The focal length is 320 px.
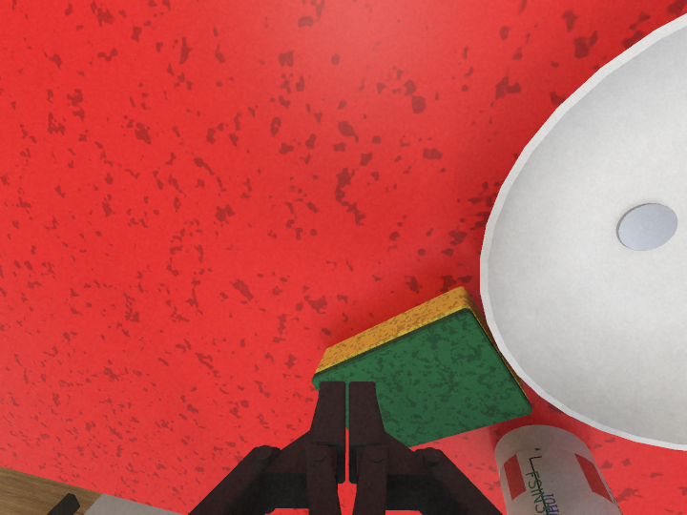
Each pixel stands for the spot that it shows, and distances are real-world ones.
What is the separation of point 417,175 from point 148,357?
24.0 cm

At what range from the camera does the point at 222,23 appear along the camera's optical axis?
0.491 feet

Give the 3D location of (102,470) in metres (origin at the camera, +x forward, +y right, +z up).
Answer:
(0.323, -0.247, -0.219)

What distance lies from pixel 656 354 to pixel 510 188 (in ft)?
0.371

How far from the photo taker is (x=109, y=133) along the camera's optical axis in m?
0.185

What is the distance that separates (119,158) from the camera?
7.46 inches

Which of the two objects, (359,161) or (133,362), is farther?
(133,362)

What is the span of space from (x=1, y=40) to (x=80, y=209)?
3.92 inches

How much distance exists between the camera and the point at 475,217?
152 millimetres

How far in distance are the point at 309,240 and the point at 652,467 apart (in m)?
0.227

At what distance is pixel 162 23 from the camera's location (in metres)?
0.156

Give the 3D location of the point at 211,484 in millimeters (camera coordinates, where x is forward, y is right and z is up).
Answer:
(284, -119, -204)

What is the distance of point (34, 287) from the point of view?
0.819 feet

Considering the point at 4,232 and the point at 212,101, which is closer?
the point at 212,101

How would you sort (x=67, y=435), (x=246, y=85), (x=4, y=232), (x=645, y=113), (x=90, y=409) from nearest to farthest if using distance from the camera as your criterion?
(x=645, y=113) < (x=246, y=85) < (x=4, y=232) < (x=90, y=409) < (x=67, y=435)

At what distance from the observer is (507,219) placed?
0.126 meters

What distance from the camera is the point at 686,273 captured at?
13.5 centimetres
